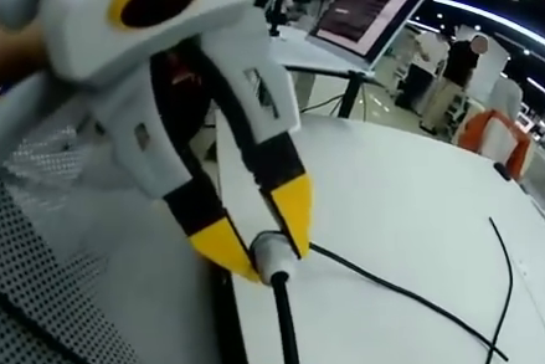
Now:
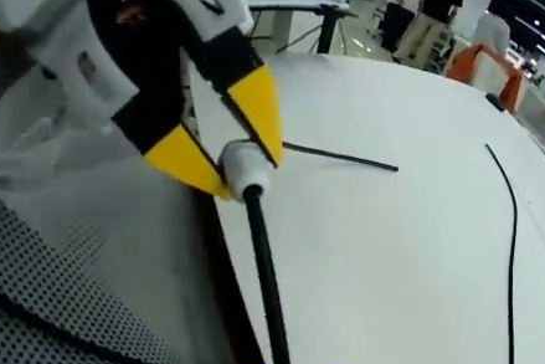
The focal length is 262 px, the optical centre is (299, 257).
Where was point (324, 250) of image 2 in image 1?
[330, 318]
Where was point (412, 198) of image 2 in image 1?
[414, 273]
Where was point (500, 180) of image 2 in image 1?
[499, 253]
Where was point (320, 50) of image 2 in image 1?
[341, 113]
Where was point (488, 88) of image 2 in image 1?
[496, 156]
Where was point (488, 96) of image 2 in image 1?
[496, 165]
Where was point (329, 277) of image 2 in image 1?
[332, 343]
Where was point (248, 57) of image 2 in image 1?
[292, 163]
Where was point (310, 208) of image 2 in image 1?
[321, 278]
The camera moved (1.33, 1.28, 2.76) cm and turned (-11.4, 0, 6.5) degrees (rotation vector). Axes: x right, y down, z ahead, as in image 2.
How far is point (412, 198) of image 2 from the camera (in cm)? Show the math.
Match in image 1: (414, 273)
Lens distortion: too large to triangulate
Estimated depth ≈ 31.1 cm
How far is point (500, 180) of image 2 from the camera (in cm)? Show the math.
Match in image 1: (499, 253)
Lens distortion: too large to triangulate
Estimated depth ≈ 39.9 cm
